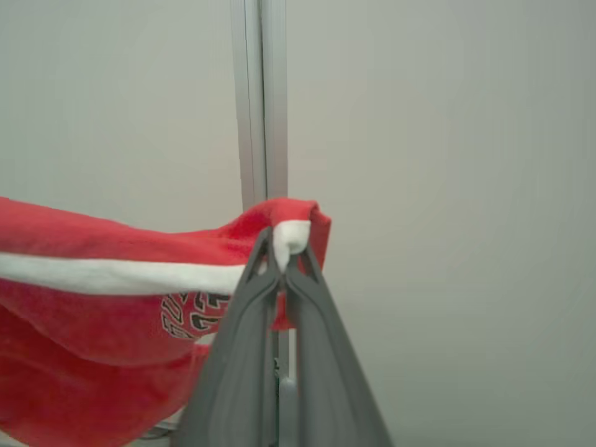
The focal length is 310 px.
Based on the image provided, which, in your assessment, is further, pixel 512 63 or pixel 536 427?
pixel 536 427

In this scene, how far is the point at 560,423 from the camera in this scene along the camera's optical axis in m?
0.484

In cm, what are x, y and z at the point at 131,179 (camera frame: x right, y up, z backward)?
(-27.0, 7.1, -48.4)

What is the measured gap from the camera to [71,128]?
0.473 meters

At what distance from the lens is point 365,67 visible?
381 mm

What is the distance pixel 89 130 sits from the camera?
46.9cm

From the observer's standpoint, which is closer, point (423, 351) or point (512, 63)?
point (512, 63)

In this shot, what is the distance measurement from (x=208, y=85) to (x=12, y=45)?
34.1 centimetres

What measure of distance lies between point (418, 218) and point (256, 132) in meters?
0.256

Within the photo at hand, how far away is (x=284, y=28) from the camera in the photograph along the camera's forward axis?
382 millimetres

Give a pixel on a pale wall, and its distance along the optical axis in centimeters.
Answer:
(480, 187), 40.0 centimeters

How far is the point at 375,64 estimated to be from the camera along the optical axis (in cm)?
37.8

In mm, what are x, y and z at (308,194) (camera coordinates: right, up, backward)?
(16, 43, -442)

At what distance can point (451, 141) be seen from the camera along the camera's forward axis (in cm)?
38.9

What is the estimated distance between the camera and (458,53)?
1.177 feet

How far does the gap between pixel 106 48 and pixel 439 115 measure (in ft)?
1.550

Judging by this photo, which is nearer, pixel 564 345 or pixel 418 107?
pixel 418 107

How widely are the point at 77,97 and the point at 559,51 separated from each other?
650 mm
